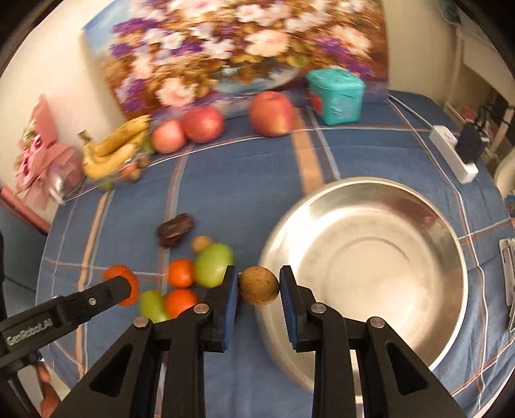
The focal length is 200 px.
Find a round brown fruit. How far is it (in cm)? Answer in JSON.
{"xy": [259, 285], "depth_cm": 11.6}
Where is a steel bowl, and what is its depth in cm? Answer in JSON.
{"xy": [370, 257], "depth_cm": 19.0}
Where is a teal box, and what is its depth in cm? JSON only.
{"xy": [336, 96], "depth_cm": 24.3}
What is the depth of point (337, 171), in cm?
23.9
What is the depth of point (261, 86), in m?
0.311
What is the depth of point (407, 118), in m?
0.272
